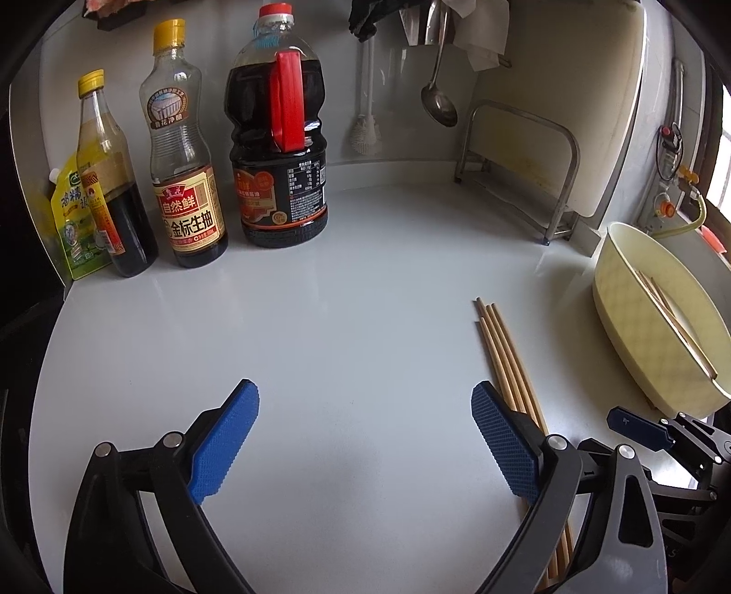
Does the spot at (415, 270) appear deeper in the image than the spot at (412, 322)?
Yep.
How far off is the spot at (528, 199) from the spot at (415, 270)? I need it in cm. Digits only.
30
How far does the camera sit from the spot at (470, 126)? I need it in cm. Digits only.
38
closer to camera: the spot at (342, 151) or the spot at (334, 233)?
spot at (334, 233)
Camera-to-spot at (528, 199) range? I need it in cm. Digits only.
39
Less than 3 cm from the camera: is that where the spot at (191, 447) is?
Nope.
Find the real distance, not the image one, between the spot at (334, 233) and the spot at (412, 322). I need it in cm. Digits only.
15
